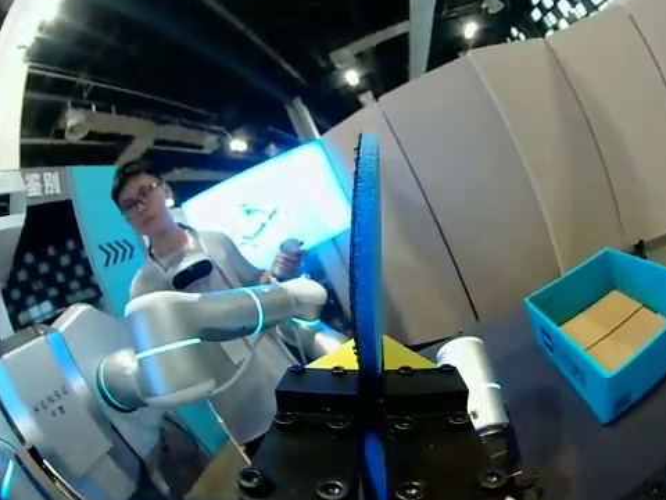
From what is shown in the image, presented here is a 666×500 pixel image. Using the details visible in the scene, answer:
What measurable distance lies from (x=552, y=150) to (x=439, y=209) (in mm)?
877

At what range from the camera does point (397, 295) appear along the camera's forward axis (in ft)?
6.862

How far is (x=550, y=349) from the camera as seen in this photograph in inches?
19.88

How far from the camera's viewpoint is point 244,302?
0.546 m

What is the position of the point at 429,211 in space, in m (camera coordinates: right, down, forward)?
(0.618, -0.244, 1.800)

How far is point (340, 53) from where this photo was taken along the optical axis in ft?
15.184

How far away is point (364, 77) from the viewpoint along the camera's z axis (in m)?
5.056

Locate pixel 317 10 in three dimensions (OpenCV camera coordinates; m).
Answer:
(-0.406, -3.716, 3.461)

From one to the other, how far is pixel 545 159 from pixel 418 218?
946mm

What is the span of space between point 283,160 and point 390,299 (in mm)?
1247

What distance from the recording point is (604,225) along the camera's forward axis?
4.694 feet

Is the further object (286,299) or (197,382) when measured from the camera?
(286,299)

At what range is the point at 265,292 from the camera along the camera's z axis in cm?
61.1

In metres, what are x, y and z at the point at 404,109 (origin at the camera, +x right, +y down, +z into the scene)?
(0.439, -0.901, 1.675)

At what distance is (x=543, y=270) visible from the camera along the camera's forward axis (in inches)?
60.37

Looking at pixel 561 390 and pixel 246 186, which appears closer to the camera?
pixel 561 390

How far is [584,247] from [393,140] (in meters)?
1.542

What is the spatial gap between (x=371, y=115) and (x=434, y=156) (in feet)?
1.676

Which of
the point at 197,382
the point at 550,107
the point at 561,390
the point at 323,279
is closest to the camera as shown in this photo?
the point at 197,382

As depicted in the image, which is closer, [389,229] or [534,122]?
[534,122]

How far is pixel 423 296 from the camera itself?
6.562 ft

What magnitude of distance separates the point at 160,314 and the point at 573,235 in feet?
6.984

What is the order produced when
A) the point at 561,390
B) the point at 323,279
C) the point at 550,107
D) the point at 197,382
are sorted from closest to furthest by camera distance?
the point at 197,382
the point at 561,390
the point at 550,107
the point at 323,279
